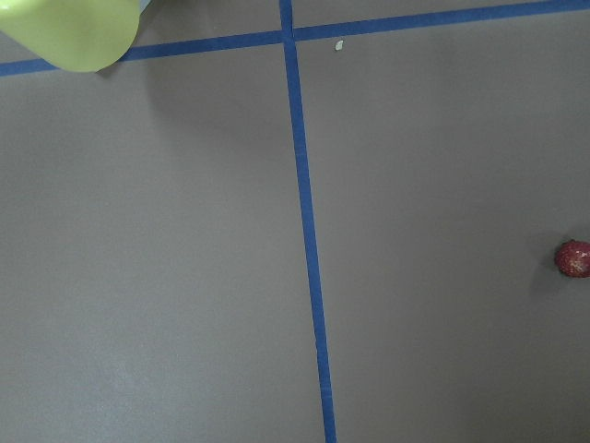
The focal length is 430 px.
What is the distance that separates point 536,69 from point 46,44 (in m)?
0.34

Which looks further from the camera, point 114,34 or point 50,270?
point 50,270

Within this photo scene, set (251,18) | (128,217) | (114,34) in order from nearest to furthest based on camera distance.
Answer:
1. (114,34)
2. (251,18)
3. (128,217)

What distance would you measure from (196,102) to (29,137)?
0.14 m

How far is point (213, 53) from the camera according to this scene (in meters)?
0.34

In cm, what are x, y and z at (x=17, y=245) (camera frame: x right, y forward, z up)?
(-23.8, 36.5, -1.9)

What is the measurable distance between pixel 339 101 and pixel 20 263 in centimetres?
30.3

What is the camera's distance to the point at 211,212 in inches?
14.18

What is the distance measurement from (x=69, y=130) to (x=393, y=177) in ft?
0.88

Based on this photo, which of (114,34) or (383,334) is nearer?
(114,34)

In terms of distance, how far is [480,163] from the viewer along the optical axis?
1.157 feet

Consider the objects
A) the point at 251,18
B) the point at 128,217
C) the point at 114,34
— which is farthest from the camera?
the point at 128,217

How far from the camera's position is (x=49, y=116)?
1.145 ft

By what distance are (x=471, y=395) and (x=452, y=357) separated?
41 millimetres

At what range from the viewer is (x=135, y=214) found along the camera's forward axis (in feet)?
1.18

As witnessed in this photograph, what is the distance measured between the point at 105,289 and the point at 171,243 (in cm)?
7.2

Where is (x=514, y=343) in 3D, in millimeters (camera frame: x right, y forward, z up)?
(192, 375, -105)

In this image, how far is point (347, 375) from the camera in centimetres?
38.1

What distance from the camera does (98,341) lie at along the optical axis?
378 mm

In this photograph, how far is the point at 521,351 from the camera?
376mm

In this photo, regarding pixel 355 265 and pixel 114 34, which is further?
pixel 355 265

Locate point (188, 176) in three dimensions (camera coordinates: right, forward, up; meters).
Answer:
(-0.089, 0.356, 0.039)

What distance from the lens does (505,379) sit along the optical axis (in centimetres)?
38.0
